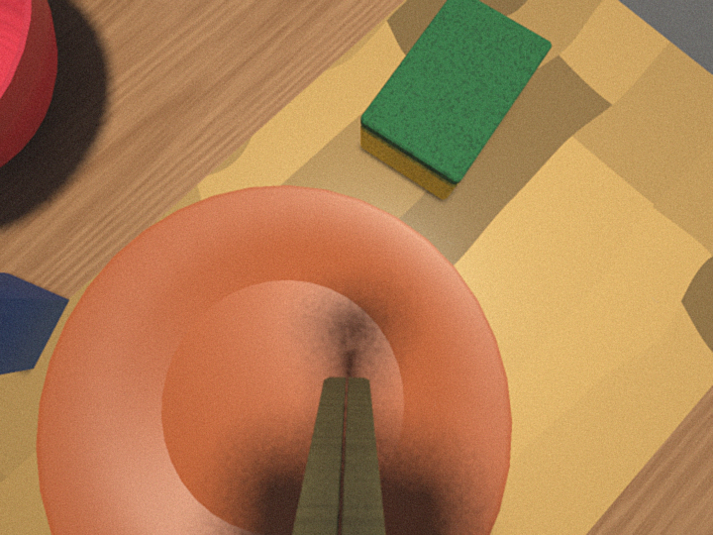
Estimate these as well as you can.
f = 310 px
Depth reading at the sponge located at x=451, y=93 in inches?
6.2 inches
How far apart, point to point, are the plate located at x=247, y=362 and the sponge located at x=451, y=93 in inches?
6.9 inches
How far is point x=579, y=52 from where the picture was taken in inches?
7.5 inches
